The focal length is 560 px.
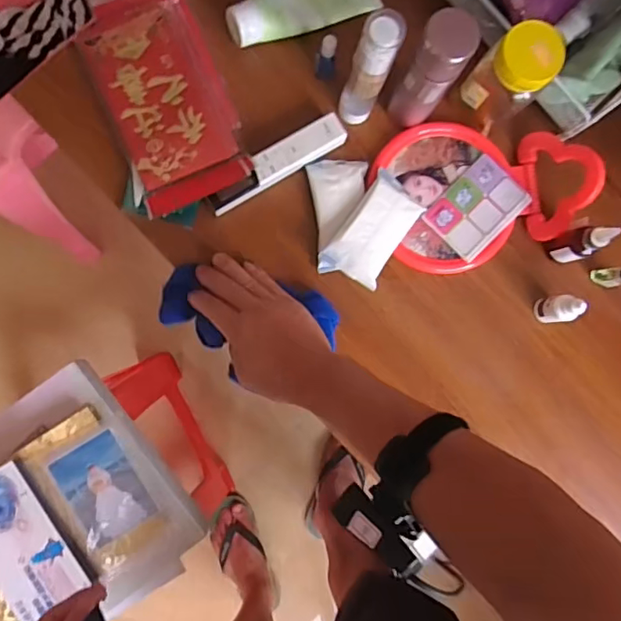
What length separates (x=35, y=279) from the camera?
1210 mm

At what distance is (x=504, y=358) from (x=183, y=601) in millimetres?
932

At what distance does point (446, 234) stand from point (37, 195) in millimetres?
655

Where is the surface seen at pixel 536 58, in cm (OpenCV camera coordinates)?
(19.1, -21.3, 46.9)

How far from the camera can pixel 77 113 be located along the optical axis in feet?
1.79

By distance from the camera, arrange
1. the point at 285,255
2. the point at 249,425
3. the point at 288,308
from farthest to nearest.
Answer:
the point at 249,425 → the point at 285,255 → the point at 288,308

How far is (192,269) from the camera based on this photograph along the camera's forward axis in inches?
21.26

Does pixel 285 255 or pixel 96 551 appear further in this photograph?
pixel 96 551

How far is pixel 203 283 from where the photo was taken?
1.715 ft

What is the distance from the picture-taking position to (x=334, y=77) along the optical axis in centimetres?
56.2

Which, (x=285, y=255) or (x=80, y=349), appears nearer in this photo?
(x=285, y=255)

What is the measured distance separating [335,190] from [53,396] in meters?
0.48

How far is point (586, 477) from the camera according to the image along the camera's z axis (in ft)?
1.89

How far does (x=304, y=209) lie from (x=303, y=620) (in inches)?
38.76

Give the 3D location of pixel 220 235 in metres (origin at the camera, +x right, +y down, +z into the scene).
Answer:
(-0.089, -0.074, 0.547)

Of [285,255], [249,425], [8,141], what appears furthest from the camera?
[249,425]

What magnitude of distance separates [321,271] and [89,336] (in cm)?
85.5

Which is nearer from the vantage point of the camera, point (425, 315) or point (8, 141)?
point (425, 315)

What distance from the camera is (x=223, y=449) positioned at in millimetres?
1249

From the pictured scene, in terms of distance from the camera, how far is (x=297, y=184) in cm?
55.6

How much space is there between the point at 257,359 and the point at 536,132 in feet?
1.20

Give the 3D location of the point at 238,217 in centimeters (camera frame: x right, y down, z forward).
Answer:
(-7.1, -9.2, 55.1)

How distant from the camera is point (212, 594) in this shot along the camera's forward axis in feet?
3.85
